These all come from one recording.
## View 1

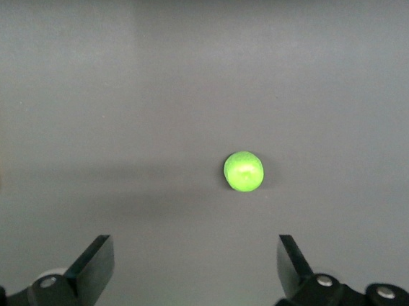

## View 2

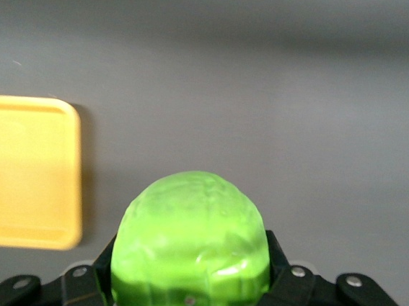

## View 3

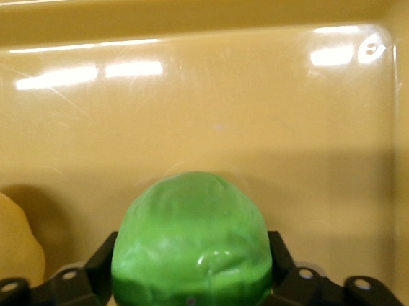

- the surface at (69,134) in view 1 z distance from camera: 56.0 cm
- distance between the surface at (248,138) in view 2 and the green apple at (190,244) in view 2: 39.3 cm
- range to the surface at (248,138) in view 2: 48.7 cm
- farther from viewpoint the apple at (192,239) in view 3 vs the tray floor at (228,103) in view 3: The tray floor
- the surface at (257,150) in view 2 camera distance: 48.9 cm
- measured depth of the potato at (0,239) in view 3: 12.8 cm
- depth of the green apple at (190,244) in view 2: 10.7 cm
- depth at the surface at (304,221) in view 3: 18.2 cm
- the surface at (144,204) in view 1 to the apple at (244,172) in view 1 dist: 22.9 cm
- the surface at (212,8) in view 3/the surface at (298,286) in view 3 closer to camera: The surface at (298,286) in view 3
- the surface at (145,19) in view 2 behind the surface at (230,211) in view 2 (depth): 34.3 cm
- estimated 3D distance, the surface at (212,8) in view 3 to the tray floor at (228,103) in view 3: 5.6 cm
